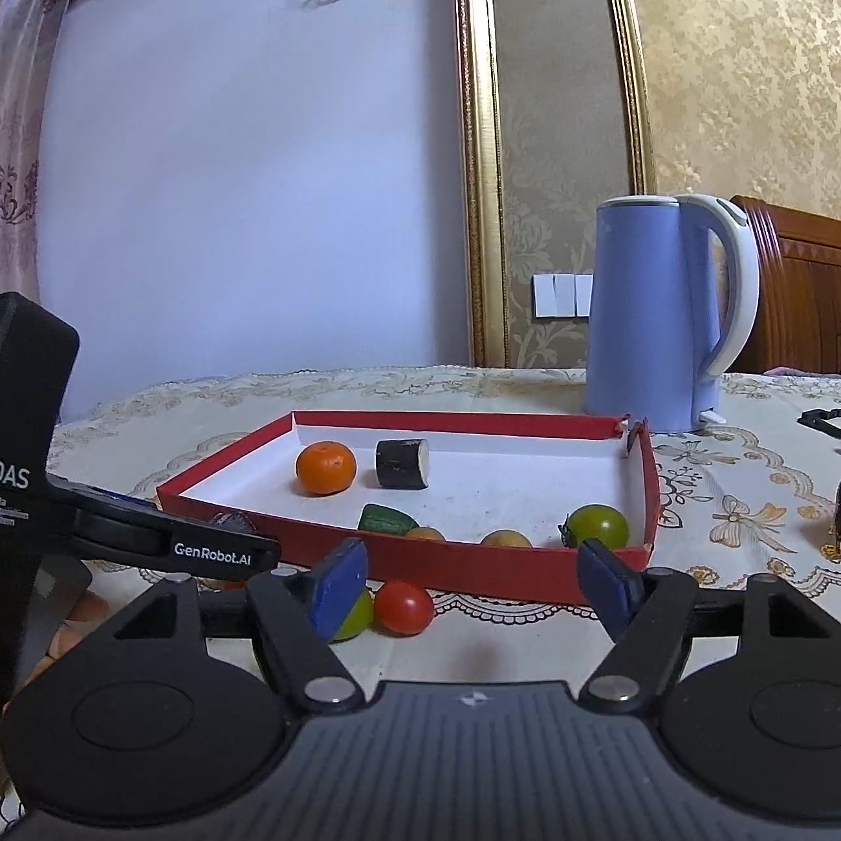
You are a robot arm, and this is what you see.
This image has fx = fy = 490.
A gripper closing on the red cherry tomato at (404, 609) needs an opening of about 2.8 centimeters.
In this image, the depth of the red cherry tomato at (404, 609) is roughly 20.1 centimeters.
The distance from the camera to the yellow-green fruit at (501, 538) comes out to 23.6 centimeters.
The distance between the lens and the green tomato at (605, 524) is 24.1 centimeters.
